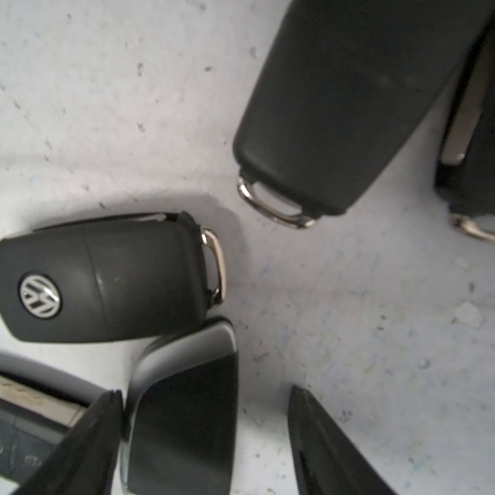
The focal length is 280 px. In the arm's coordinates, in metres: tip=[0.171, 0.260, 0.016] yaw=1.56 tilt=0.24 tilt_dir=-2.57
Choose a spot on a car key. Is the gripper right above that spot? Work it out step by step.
Car key: pixel (185, 412)
Where the gripper would land: (210, 405)
Error right in the picture: about -0.006 m
Error up in the picture: about 0.007 m, ignoring height (the point only appears below the landing spot because of the viewpoint)
Picture right, in the arm's axes = (cos(yaw), sin(yaw)) = (cos(1.56), sin(1.56)) = (0.011, 1.000)
Picture up, in the arm's axes = (-sin(yaw), cos(yaw)) = (-1.000, 0.011)
Move = error right * picture right + error up * picture up = -0.006 * (0.011, 1.000) + 0.007 * (-1.000, 0.011) = (-0.007, -0.006) m
Target = tip + move = (0.171, 0.260) + (-0.007, -0.006) = (0.164, 0.254) m
Length of the move = sqrt((-0.007)^2 + (-0.006)^2) = 0.009 m
Lined up (within 0.02 m)? 0.009 < 0.02, so yes
